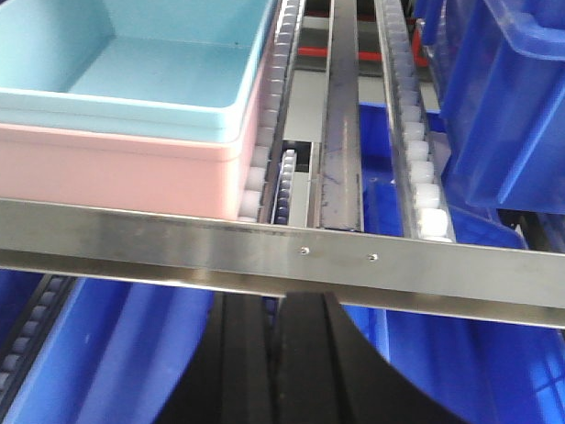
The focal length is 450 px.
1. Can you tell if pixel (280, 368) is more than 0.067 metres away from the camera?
Yes.
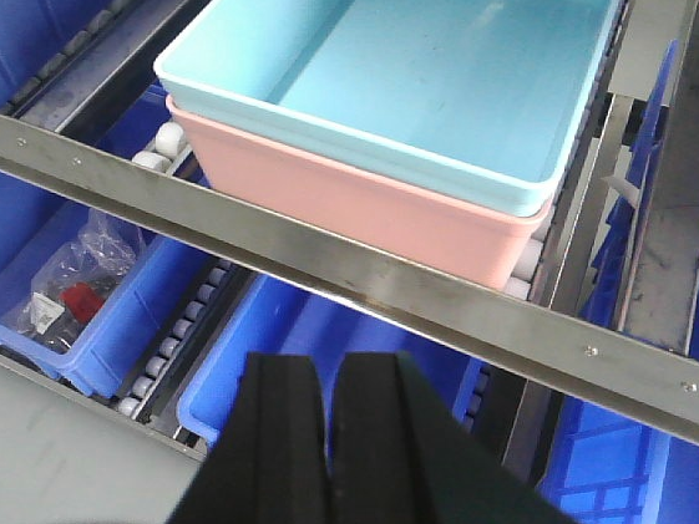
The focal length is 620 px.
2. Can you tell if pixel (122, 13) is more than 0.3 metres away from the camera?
Yes.
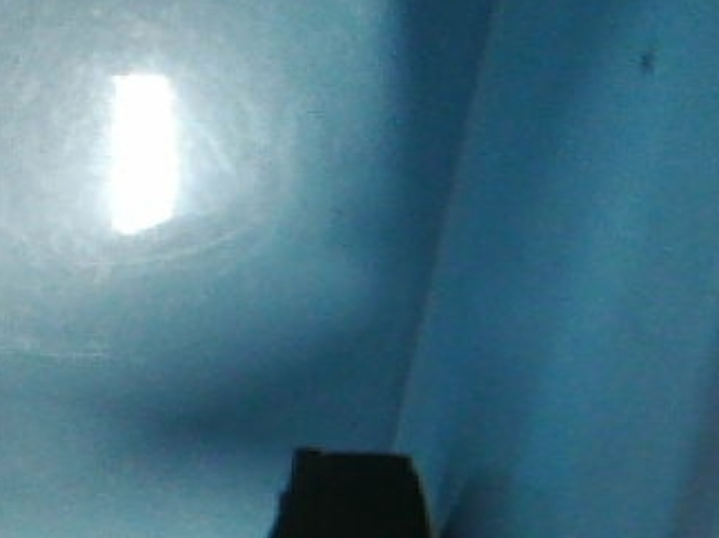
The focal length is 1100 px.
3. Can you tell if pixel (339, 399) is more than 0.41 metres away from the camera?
No.
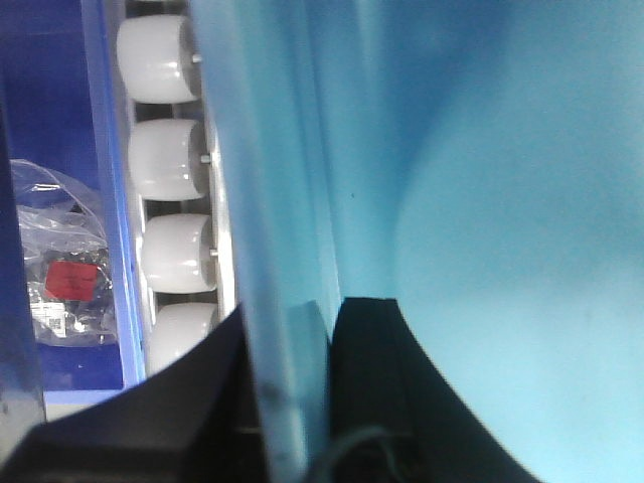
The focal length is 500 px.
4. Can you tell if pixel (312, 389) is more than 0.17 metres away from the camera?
No.
